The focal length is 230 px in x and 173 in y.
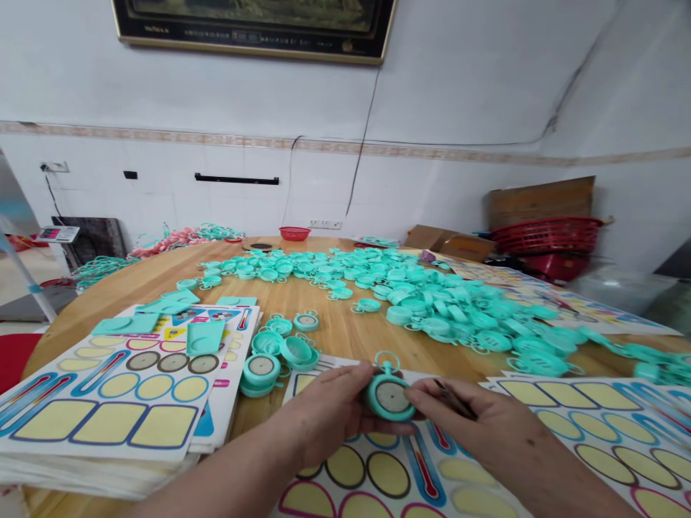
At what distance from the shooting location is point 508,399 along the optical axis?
0.675ft

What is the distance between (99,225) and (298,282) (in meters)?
1.76

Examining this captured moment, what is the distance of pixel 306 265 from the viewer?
686 millimetres

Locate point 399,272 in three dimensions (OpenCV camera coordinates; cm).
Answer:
(14.3, 5.3, 69.5)

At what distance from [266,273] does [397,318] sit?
35.7 centimetres

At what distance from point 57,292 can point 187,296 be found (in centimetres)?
192.2

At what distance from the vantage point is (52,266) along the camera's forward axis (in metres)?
1.27

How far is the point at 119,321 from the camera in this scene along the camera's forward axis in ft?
0.91

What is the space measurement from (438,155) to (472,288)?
147.3 cm

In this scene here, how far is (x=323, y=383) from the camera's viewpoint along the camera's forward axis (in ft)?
0.66

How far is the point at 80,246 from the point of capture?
4.139 feet

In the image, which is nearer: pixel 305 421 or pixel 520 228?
pixel 305 421

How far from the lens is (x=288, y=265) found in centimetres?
66.1

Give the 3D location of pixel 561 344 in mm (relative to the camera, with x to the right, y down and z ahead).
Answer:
(374, 205, 507)

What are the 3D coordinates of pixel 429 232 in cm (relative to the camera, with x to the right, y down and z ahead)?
(54.4, -23.7, 174.9)

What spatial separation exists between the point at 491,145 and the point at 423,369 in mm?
1931

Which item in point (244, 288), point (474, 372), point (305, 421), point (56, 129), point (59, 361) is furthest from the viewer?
point (56, 129)

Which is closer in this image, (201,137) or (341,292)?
(341,292)

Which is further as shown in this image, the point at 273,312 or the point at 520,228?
the point at 520,228

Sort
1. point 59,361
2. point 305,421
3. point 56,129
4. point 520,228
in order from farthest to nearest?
point 520,228
point 56,129
point 59,361
point 305,421

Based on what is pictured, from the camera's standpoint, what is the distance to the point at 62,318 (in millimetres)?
292

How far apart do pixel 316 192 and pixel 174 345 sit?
1529mm

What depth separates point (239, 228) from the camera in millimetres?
1510
